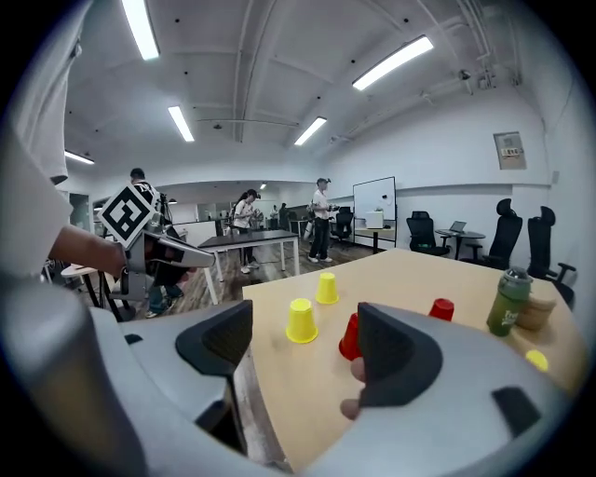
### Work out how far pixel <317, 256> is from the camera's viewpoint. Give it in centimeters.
I'd say 309.9 centimeters.

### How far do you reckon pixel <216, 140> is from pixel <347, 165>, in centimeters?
Estimated: 408.0 centimeters.

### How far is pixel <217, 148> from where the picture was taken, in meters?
Close to 3.493 meters.

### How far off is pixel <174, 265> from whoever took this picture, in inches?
I'd say 6.4 inches.

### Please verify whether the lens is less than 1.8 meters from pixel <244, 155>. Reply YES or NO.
NO

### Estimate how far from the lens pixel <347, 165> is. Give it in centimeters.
381.1 centimeters, roughly.

